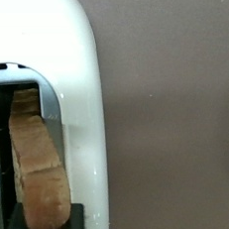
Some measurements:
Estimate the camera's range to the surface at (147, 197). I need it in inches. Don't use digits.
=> Fifteen inches
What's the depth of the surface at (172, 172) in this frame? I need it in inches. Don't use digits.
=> Fifteen inches
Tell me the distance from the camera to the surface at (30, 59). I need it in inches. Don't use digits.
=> Eight inches
